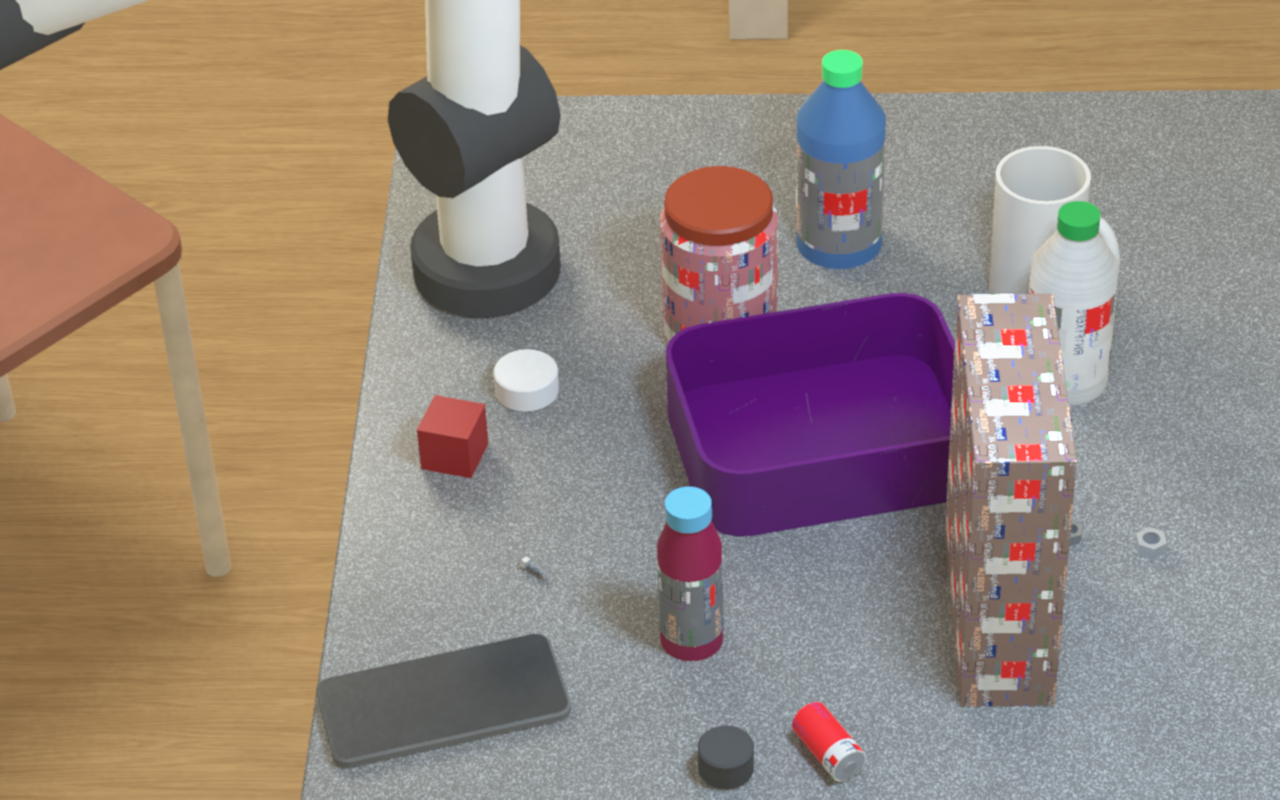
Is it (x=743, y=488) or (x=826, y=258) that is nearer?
(x=743, y=488)

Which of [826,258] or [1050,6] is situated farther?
[1050,6]

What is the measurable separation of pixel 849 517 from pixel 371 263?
1.62 meters

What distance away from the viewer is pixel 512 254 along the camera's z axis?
2281mm

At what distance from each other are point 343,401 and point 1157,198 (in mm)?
1333

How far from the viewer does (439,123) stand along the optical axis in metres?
2.17

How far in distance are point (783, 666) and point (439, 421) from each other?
0.32 meters

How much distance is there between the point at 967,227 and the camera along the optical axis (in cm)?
235.0

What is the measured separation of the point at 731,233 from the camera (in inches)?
84.52

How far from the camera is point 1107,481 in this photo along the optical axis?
2.13 m

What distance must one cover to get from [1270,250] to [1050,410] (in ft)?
1.74

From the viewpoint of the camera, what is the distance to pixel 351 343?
139.05 inches

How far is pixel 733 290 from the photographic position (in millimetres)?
2178

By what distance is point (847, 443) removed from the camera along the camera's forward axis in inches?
85.19

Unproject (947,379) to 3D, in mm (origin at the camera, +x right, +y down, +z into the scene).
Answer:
(225, -15, 2181)

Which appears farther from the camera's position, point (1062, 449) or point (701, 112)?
point (701, 112)

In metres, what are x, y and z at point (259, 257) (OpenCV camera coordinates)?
(-0.467, -0.175, 3.658)

